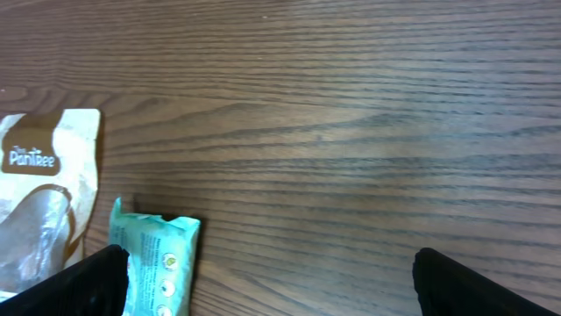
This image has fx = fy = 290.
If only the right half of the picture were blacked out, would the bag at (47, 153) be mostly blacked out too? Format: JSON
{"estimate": "no"}
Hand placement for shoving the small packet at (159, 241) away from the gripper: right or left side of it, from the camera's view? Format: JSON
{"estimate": "right"}
